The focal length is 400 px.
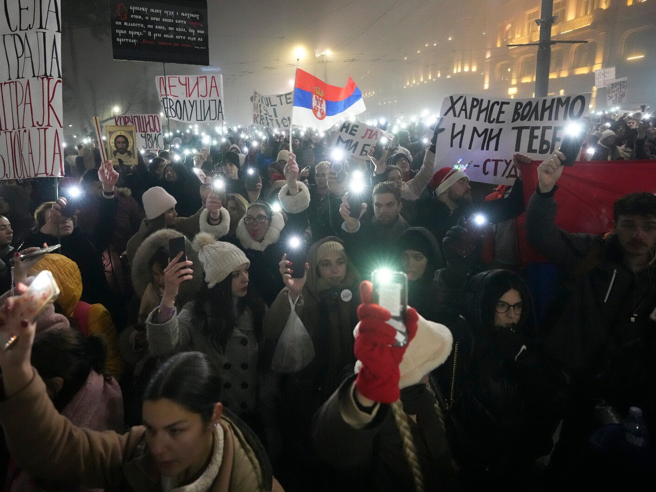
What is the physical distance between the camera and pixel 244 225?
4.36 meters

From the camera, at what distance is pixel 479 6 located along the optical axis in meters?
79.6

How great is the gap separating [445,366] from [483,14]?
90155 millimetres

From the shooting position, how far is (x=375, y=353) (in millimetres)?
1370

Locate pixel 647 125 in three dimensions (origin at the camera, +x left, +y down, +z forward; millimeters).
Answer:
(-10654, -4027, 13751)

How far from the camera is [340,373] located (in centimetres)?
276

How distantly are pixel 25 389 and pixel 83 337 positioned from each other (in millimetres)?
730

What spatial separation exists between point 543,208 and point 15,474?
148 inches

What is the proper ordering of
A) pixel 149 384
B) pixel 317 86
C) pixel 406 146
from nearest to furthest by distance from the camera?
pixel 149 384 < pixel 317 86 < pixel 406 146

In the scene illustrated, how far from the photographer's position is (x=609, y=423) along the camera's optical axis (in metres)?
2.21

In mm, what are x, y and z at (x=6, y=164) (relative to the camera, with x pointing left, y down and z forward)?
(2917, -741, 3552)

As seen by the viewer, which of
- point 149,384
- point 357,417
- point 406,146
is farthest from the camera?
point 406,146

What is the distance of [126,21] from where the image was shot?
9.09 m

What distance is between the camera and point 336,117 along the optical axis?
8.11 metres

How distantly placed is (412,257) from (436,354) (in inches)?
60.7

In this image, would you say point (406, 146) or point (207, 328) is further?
point (406, 146)

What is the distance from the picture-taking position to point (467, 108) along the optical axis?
4.69 m

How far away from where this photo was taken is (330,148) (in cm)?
843

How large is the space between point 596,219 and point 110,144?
8870 millimetres

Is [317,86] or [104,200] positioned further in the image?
[317,86]

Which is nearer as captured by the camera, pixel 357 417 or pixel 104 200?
pixel 357 417

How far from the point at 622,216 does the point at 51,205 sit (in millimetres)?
5116

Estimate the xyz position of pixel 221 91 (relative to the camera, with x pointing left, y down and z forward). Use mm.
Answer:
(2604, -3762, 9731)
